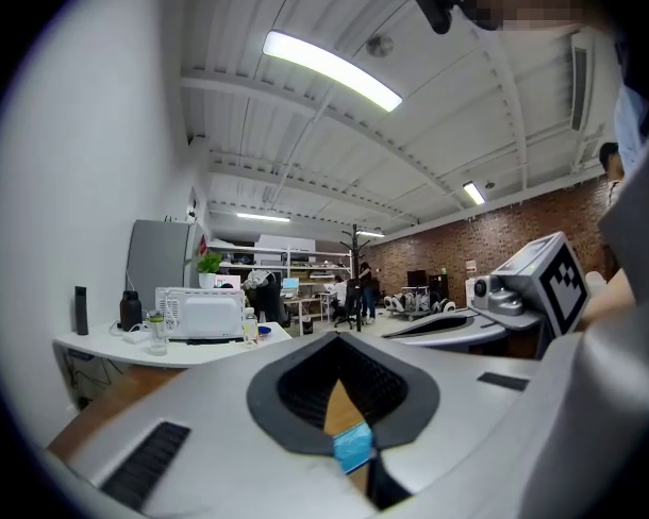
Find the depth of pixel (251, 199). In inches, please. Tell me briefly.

The z-distance from the camera to pixel (251, 199) is 127.2 inches.

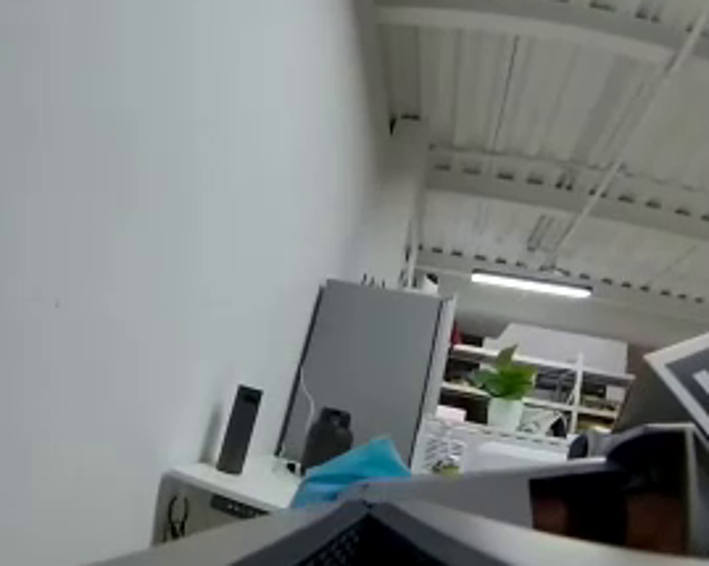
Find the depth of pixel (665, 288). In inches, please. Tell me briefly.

The z-distance from the camera to pixel (665, 288) is 140.4 inches.

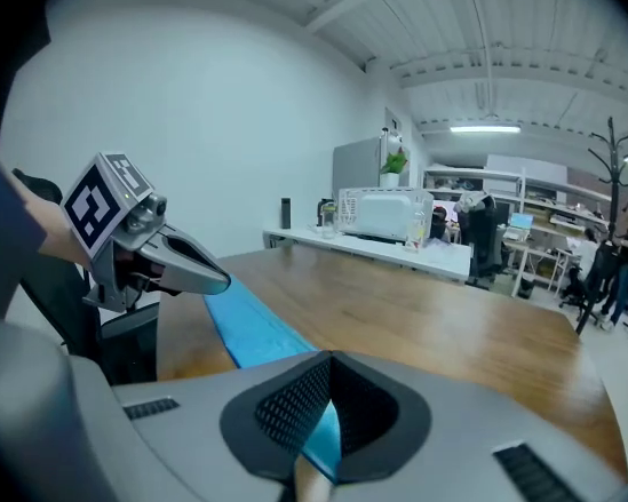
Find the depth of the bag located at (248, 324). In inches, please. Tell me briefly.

The z-distance from the camera to the bag located at (248, 324) is 9.9 inches.

